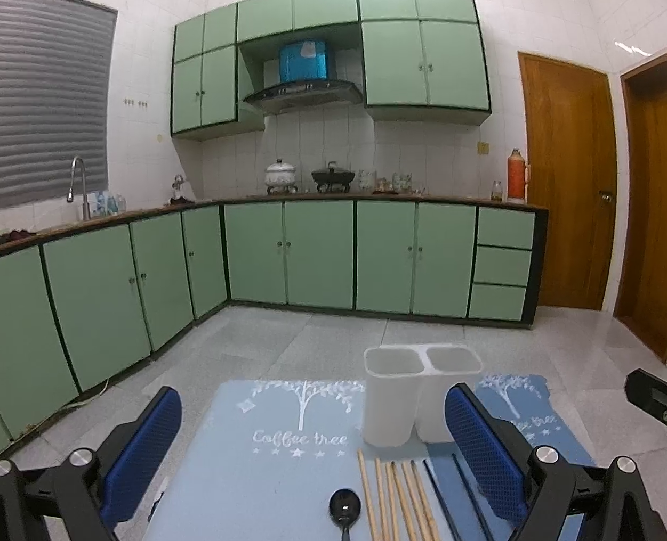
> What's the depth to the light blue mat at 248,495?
It's roughly 0.306 m from the lens.
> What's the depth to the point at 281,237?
It's roughly 2.130 m from the lens.
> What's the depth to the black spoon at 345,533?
It's roughly 0.257 m from the lens.
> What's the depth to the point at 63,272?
It's roughly 1.009 m from the lens.
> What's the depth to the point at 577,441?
It's roughly 0.344 m from the lens.
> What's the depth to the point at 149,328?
It's roughly 1.500 m from the lens.
